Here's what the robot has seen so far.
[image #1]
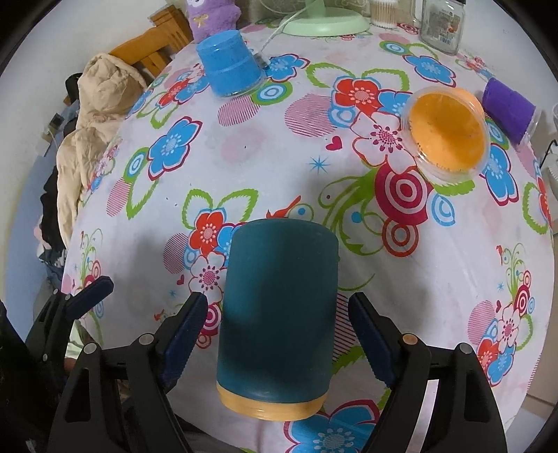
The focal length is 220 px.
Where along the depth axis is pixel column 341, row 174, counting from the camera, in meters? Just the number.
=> 0.163
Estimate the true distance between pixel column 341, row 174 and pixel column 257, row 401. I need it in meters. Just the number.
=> 0.165
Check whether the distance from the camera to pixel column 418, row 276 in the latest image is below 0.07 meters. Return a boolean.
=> False
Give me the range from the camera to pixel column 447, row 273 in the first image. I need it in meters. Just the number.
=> 0.123
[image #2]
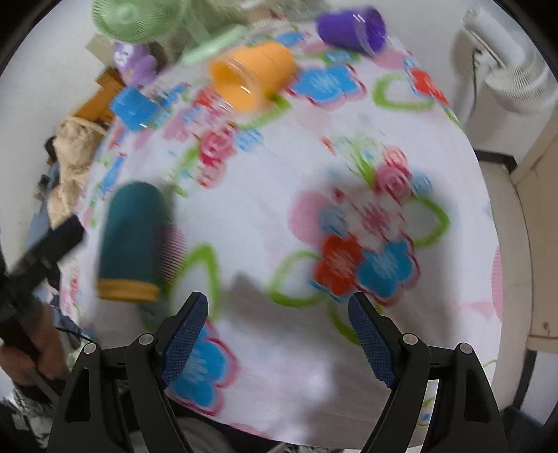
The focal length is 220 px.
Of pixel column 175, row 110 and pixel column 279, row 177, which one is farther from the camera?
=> pixel column 175, row 110
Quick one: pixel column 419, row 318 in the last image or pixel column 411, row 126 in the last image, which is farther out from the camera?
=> pixel column 411, row 126 in the last image
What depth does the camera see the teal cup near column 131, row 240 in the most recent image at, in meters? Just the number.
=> 0.153
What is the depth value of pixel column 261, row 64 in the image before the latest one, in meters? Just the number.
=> 0.224
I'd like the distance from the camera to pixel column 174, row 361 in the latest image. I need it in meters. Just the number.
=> 0.070
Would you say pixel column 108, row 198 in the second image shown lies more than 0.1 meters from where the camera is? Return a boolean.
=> True
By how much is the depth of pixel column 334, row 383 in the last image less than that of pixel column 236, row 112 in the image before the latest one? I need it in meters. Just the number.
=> 0.102
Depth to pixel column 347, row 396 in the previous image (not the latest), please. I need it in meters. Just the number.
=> 0.119
